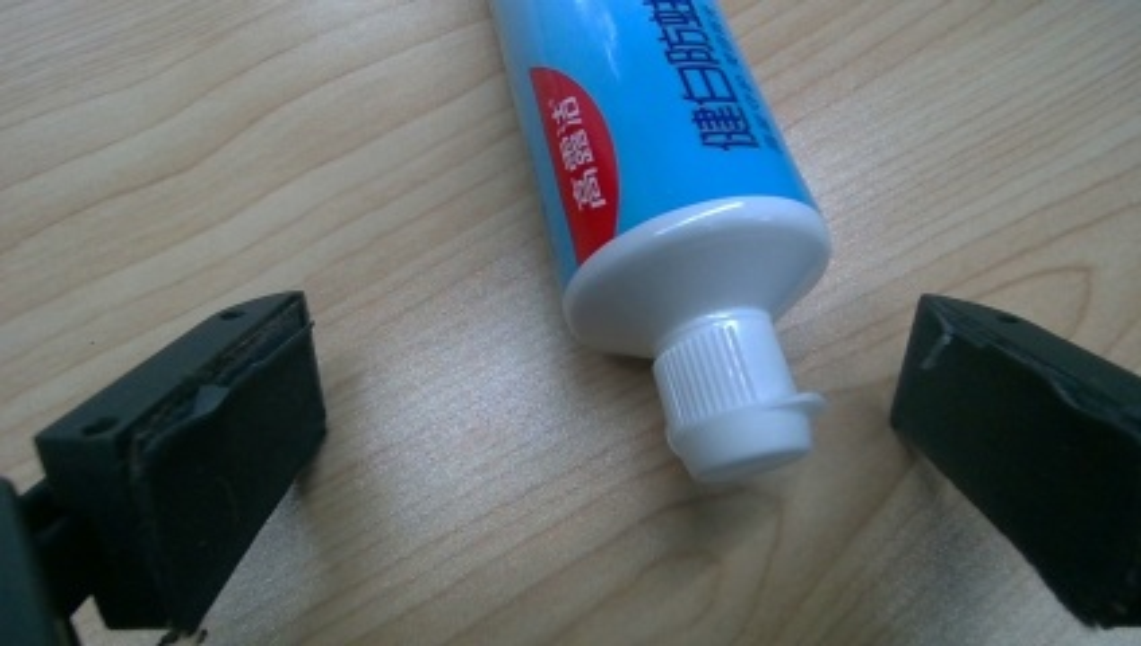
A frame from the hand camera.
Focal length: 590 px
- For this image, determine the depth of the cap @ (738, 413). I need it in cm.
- Somewhere near 6.9 centimeters.
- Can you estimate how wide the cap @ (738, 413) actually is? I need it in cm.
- 1.6 centimeters or so.
